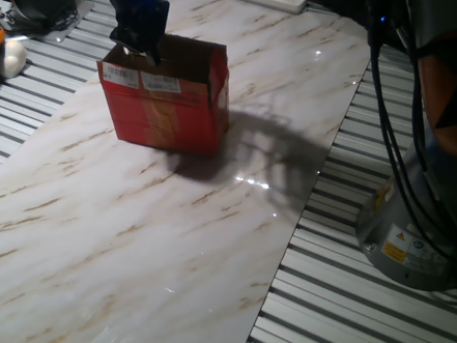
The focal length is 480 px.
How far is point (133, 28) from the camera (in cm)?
76.4
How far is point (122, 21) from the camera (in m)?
0.745
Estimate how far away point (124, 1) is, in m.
0.723
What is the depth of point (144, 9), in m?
0.768
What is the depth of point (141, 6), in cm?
76.1
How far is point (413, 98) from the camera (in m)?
0.553
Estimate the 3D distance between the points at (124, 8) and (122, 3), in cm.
1.2
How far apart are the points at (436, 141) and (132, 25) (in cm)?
48.1
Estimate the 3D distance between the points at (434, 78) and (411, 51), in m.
0.048
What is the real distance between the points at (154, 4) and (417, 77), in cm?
44.1
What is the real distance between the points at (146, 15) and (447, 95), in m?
0.479
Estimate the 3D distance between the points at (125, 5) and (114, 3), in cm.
2.1
